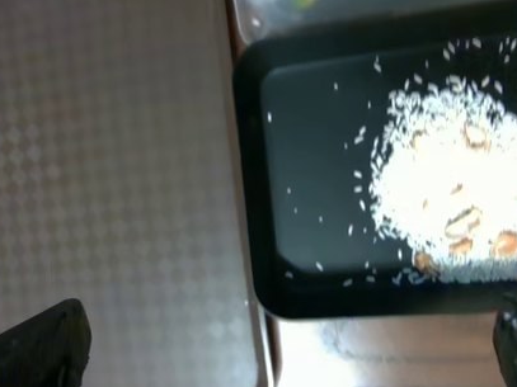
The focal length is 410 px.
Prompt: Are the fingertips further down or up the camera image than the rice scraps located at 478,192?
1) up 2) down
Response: 2)

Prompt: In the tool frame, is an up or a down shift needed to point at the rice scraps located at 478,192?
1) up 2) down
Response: 2)

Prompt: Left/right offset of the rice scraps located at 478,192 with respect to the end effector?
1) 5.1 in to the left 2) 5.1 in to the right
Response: 2)

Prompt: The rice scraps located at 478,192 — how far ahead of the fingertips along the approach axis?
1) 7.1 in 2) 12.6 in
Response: 1)

